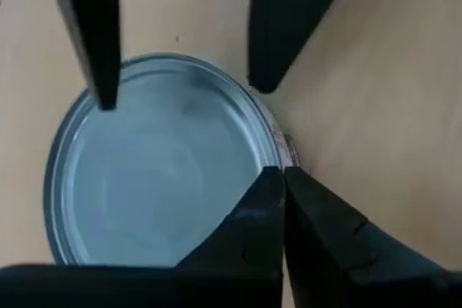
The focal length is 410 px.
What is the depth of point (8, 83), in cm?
19.5
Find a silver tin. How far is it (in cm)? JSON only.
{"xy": [157, 162], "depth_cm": 13.4}
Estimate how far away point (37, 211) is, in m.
0.18
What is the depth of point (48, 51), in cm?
19.0
